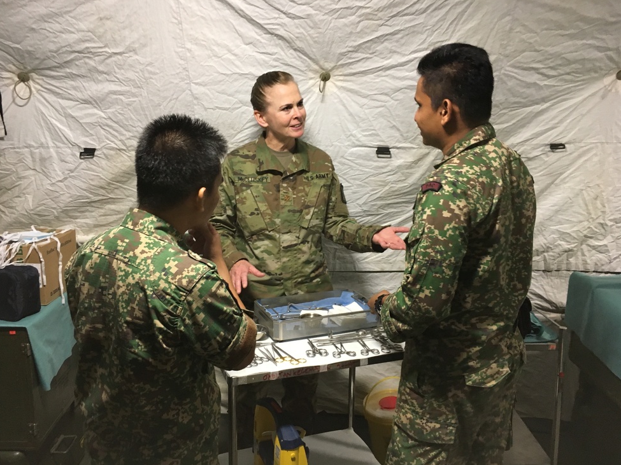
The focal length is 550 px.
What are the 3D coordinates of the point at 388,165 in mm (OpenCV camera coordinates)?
(359, -312, 2529)

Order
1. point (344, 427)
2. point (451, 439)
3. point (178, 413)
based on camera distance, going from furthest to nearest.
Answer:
point (344, 427) → point (451, 439) → point (178, 413)

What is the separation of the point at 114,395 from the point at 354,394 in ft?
4.53

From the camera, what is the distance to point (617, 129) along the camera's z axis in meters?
2.50

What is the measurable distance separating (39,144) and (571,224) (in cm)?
245

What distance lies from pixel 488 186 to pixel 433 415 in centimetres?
65

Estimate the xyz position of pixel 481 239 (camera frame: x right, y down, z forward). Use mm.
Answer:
(438, 18, 1405)

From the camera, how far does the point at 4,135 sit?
238 cm

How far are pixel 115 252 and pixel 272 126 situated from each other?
116 centimetres

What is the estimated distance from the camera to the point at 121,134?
240cm

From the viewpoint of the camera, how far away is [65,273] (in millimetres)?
1243

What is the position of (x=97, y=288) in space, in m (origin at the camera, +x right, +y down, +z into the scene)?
(-0.46, 0.12, 1.17)

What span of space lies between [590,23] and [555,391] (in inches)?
61.5

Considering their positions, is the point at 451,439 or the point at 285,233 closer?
the point at 451,439

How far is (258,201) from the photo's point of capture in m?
2.20

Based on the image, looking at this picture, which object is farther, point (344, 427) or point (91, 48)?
point (344, 427)

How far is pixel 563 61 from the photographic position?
241cm

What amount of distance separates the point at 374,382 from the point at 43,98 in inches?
79.3

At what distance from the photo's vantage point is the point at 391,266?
2.67 meters

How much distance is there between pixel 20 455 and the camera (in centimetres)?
209

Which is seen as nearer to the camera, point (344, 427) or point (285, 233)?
point (285, 233)

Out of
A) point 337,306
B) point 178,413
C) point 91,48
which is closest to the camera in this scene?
point 178,413

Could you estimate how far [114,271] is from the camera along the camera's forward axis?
1141 mm
